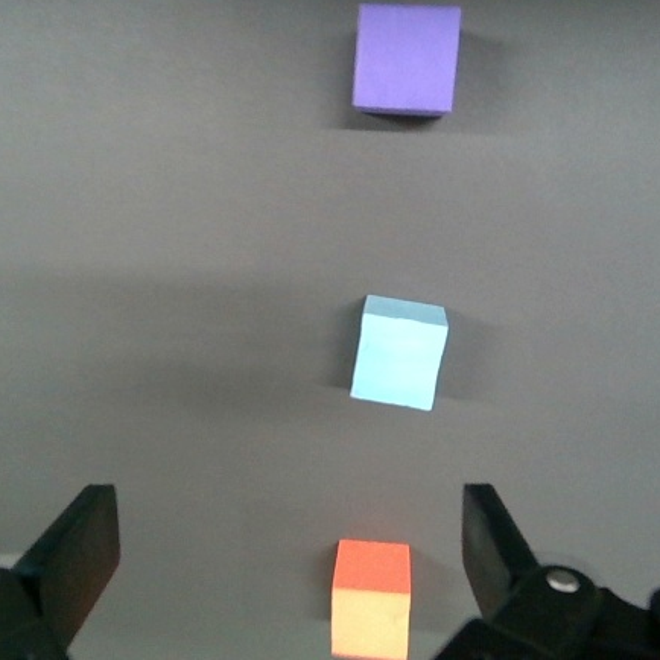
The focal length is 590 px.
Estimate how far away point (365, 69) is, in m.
0.368
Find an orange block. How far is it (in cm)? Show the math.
Location: (371, 572)
Endpoints: (332, 599), (409, 599)
Span in the image = 409 − 332 = 77 px
Real span ≈ 5.9 cm
Depth = focal length × real span / span in the image = 590 × 5.9 / 77 = 45.2 cm
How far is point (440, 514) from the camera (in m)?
0.491
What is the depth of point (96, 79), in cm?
44.4
